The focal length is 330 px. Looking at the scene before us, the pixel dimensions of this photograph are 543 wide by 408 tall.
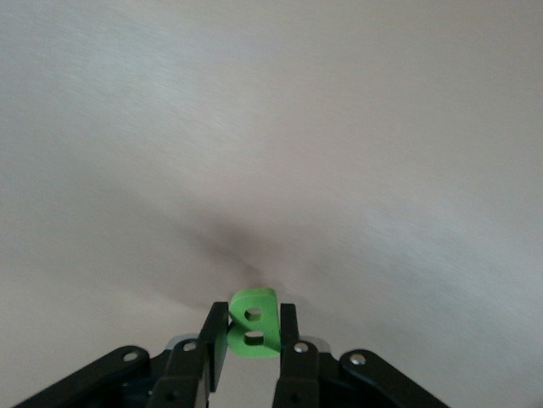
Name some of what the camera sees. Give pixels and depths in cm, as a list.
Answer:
- green letter (254, 323): 14.7 cm

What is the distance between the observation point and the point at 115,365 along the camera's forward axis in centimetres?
10.5

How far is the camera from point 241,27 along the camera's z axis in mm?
160

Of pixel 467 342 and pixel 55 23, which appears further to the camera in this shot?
pixel 467 342

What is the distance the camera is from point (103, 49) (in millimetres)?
159

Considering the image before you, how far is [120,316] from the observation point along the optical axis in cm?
17.7

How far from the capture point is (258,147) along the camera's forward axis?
0.553 feet

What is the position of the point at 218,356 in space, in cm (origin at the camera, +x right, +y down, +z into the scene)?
(-2.3, 6.1, 13.5)

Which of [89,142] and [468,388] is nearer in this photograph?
[89,142]

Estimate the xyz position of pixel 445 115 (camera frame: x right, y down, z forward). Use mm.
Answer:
(89, -48, 170)

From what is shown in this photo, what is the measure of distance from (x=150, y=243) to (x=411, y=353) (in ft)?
0.522

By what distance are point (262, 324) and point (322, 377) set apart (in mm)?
45

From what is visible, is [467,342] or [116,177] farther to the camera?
[467,342]

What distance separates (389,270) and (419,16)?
13.2 centimetres

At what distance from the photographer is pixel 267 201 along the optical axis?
0.566 feet

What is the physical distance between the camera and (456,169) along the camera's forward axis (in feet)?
0.573

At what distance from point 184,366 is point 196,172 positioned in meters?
0.096

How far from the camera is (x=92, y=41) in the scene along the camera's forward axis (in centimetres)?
15.8
